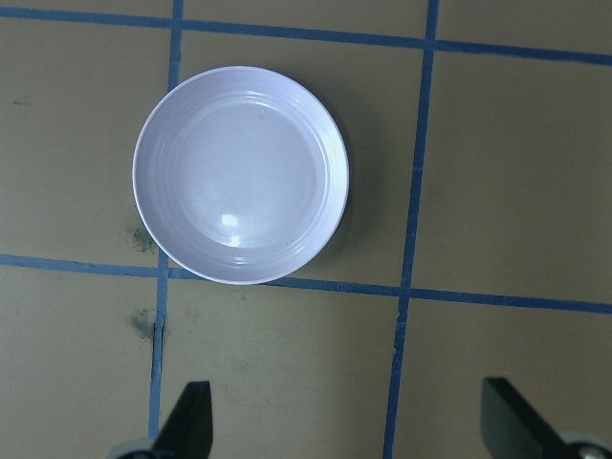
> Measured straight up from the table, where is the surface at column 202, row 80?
Its height is 26 millimeters.
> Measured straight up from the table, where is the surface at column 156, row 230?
Its height is 23 millimeters.
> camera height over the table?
It's 433 millimeters up.
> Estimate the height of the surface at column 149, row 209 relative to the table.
It's 23 millimeters up.
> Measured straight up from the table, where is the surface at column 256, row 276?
It's 22 millimeters up.
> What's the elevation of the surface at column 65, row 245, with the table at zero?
It's 0 millimeters up.
